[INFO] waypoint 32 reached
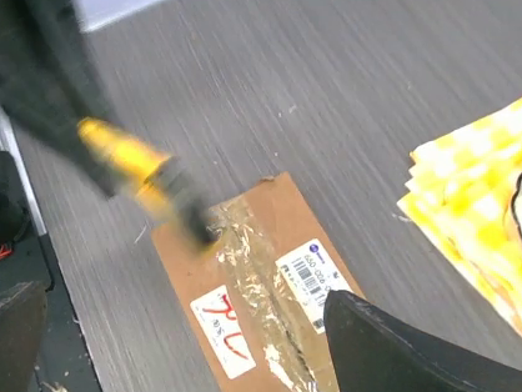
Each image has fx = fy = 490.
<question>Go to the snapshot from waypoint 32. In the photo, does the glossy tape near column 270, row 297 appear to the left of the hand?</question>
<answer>No</answer>
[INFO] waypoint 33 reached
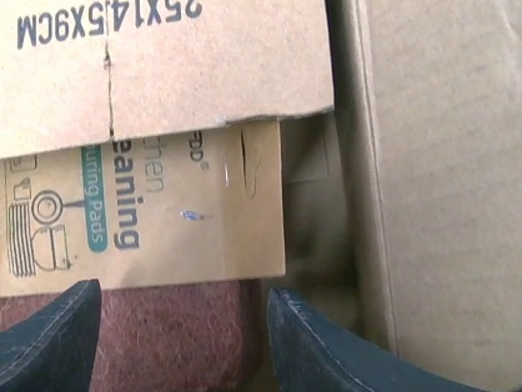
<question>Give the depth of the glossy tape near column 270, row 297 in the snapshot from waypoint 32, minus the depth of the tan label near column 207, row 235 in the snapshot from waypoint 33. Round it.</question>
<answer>27 cm</answer>
